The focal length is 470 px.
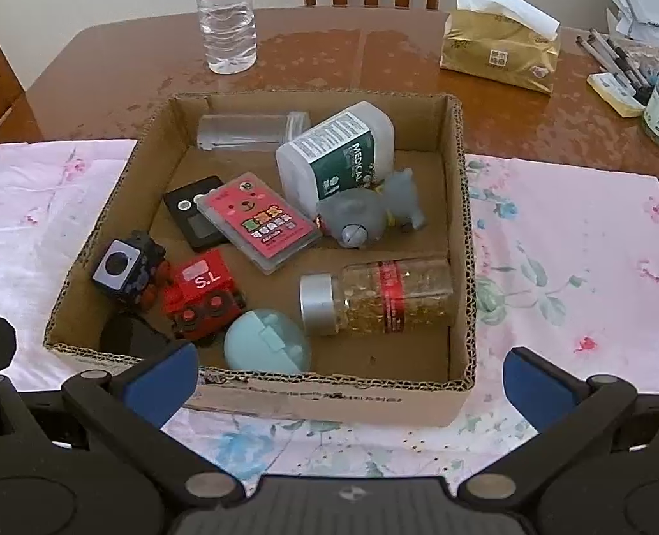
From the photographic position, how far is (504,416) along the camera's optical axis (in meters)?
0.287

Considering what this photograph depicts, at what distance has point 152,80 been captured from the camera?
527 millimetres

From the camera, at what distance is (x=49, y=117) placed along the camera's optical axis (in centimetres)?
50.8

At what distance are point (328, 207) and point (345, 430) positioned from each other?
146 millimetres

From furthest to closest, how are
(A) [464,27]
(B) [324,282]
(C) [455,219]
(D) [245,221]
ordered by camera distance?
(A) [464,27], (D) [245,221], (C) [455,219], (B) [324,282]

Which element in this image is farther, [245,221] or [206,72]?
[206,72]

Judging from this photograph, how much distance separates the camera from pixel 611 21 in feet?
3.164

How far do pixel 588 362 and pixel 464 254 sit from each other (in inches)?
5.29

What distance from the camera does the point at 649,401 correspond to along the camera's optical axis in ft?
0.258

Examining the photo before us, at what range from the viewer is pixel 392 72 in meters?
0.501

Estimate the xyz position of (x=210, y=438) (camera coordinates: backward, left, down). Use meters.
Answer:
(-0.294, 0.079, 0.113)

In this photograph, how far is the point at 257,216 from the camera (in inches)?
13.81

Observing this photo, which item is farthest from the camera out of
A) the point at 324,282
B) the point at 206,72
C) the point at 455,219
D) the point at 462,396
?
the point at 206,72

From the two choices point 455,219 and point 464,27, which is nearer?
point 455,219

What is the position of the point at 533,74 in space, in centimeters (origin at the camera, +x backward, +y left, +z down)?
(-45.2, -22.1, -20.9)

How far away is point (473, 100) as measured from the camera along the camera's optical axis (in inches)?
18.40

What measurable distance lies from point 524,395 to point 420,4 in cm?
122.6

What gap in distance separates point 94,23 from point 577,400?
1665mm

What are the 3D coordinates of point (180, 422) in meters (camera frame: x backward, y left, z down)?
(-0.300, 0.101, 0.106)

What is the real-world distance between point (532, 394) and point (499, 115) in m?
0.407

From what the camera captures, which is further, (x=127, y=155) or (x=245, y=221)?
(x=127, y=155)

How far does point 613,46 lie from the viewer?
51.1 cm

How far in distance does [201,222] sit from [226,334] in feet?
0.336
